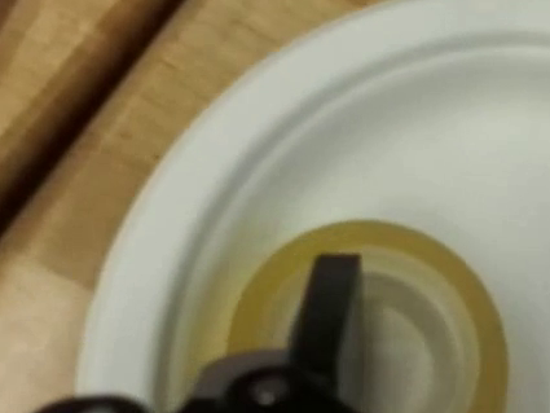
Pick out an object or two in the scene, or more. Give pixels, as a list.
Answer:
- yellow ring [488, 354]

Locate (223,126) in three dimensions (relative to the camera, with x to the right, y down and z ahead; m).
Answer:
(-0.008, -0.014, 0.165)

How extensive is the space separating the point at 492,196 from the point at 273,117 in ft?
0.142

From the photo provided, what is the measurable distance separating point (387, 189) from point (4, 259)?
0.069 meters

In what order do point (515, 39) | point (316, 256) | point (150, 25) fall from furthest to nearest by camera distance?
1. point (150, 25)
2. point (515, 39)
3. point (316, 256)

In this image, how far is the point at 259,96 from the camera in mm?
168

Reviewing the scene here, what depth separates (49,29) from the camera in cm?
19.4

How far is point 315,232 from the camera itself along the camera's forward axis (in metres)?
0.168

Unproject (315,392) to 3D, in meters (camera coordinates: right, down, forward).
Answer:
(0.005, 0.022, 0.115)

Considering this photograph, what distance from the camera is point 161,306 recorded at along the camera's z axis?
0.513 ft

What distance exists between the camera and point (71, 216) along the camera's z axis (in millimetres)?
183

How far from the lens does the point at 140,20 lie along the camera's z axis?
201 millimetres

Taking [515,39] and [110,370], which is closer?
[110,370]

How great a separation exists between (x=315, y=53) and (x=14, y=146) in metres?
0.059

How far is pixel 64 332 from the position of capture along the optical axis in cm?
17.6

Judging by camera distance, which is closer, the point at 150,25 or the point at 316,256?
the point at 316,256

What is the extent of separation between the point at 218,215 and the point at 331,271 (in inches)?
1.00

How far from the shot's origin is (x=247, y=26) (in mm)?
198
